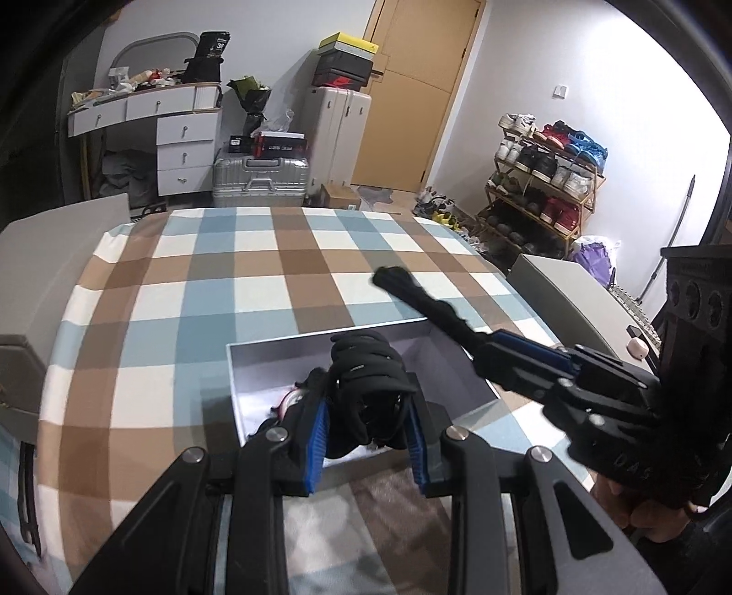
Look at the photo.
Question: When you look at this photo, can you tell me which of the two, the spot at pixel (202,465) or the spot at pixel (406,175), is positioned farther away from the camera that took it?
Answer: spot at pixel (406,175)

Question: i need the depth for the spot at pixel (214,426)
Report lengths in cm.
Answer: 18.4

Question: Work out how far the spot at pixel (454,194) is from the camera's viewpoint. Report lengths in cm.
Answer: 214.0

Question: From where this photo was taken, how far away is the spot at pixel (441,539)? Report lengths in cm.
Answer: 15.6

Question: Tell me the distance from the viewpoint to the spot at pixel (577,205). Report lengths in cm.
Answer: 107.5

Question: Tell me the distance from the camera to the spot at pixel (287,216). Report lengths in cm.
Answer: 47.7

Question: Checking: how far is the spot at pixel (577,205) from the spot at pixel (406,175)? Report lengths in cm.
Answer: 152.8

